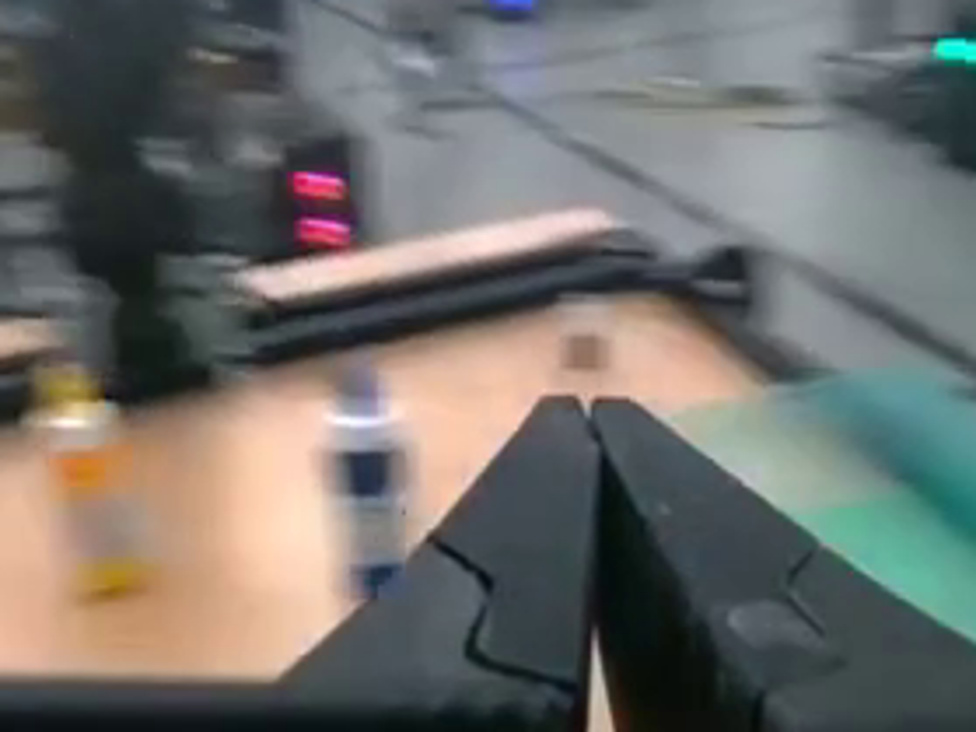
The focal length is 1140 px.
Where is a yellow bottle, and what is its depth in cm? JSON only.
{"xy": [75, 418], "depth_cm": 52.9}
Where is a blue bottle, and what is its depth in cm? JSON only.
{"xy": [362, 422], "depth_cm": 50.7}
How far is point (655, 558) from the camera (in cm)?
8.5
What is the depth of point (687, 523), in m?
0.08
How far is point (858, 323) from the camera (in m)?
2.84
